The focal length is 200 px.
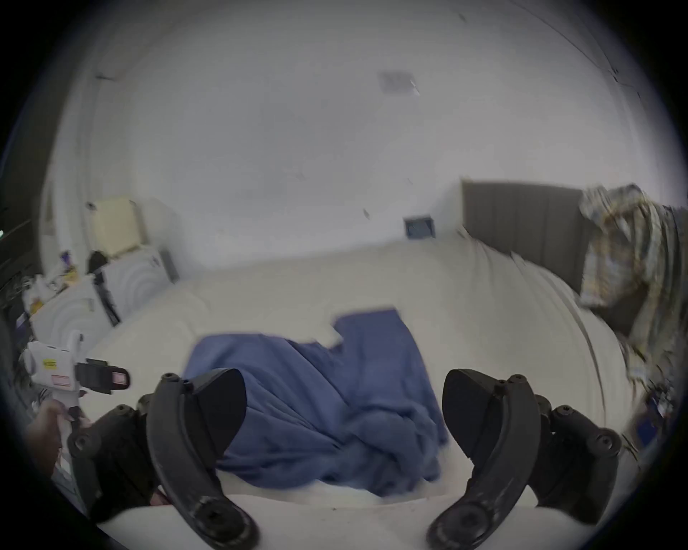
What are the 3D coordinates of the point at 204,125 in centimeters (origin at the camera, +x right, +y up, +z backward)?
(-97.9, 105.3, -94.8)

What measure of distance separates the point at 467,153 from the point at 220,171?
1576 millimetres

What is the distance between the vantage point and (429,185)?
105.4 centimetres

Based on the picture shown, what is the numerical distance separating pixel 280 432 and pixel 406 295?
0.49m

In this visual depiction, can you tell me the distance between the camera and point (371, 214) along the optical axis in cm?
114.8

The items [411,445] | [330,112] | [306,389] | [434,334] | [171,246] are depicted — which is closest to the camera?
[411,445]

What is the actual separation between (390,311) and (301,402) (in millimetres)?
321

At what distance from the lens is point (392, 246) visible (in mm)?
1113

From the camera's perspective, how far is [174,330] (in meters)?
0.59

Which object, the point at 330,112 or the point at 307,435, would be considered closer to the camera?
the point at 307,435

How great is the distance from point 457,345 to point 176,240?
1899 mm

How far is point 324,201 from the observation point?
3.732 feet

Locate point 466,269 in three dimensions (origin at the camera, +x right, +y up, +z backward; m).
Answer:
(0.449, 0.020, -0.659)

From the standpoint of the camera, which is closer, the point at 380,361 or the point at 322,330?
the point at 380,361

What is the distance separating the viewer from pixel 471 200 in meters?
0.90

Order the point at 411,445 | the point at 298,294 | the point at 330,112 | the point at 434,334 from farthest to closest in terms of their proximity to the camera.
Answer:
the point at 330,112
the point at 298,294
the point at 434,334
the point at 411,445

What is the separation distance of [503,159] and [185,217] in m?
2.31

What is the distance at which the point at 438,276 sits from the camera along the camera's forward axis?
66.5 cm

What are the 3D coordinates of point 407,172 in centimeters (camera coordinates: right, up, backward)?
(36.8, 59.3, -103.8)

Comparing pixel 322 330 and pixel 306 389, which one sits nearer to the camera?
pixel 306 389

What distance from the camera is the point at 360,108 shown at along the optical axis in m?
0.92

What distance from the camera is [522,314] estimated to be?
371 mm

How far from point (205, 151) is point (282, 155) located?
613mm
